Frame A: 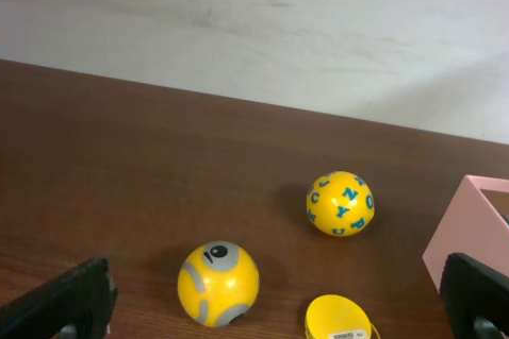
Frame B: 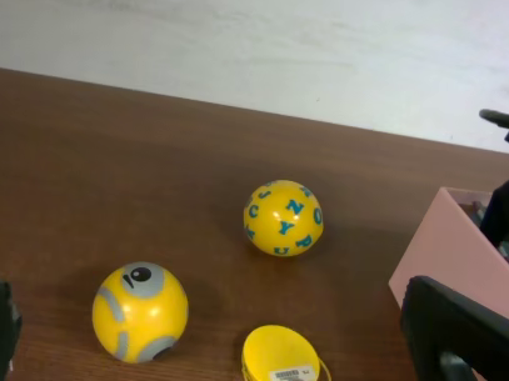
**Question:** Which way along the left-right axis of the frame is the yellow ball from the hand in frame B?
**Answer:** Left.

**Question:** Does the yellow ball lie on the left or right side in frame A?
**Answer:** Right.

